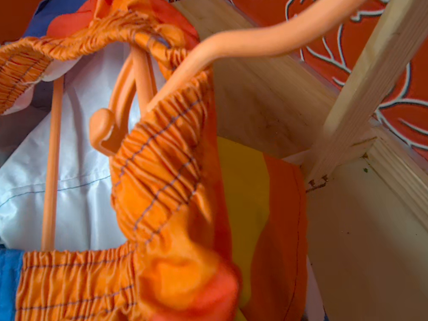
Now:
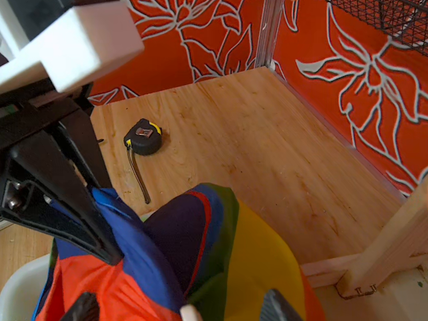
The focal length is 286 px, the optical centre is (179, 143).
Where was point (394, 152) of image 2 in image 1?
[339, 56]
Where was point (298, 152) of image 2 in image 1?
[249, 70]
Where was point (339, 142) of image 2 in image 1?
[289, 57]
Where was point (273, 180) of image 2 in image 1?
[226, 99]
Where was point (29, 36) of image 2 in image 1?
out of view
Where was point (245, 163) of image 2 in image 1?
hidden
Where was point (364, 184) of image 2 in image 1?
[313, 91]
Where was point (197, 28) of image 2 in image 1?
out of view
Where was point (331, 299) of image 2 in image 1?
hidden
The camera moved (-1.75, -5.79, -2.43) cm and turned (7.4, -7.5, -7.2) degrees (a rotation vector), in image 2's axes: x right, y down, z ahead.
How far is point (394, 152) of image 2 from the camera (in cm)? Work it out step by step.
Same point in image 1: (339, 56)
Lens distortion: small, but non-square pixels can throw off triangulation
Estimated depth: about 53.3 cm
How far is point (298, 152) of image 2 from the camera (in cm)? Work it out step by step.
Same point in image 1: (249, 70)
Lens distortion: small, but non-square pixels can throw off triangulation
Estimated depth: about 58.4 cm
